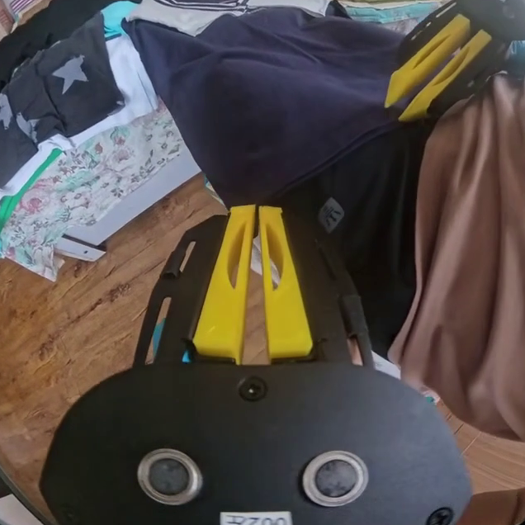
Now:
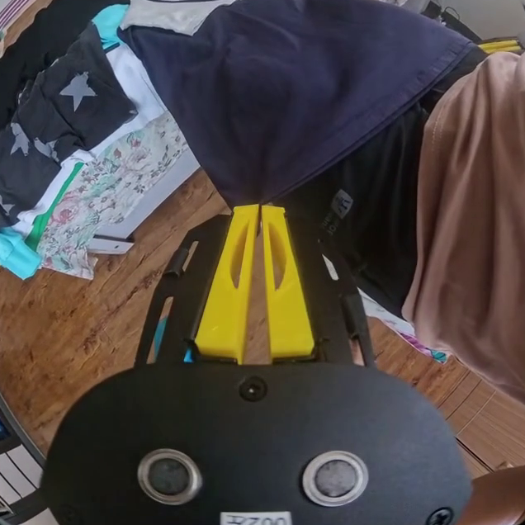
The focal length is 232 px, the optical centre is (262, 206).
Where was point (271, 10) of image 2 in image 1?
[277, 25]
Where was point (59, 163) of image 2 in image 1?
[36, 144]
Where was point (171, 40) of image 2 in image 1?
[173, 37]
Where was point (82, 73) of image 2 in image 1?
[79, 56]
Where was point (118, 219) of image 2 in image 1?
[89, 221]
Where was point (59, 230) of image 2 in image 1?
[27, 220]
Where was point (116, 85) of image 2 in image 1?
[109, 73]
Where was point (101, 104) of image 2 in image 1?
[91, 91]
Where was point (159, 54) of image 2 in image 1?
[159, 48]
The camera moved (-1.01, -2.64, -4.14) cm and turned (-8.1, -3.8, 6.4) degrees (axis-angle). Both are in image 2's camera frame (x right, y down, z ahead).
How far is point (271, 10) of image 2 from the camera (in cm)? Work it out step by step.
In image 1: (277, 25)
Lens distortion: too large to triangulate
Estimated depth ≈ 39.6 cm
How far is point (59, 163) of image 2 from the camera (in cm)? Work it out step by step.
In image 1: (36, 144)
Lens distortion: too large to triangulate
Estimated depth ≈ 36.5 cm
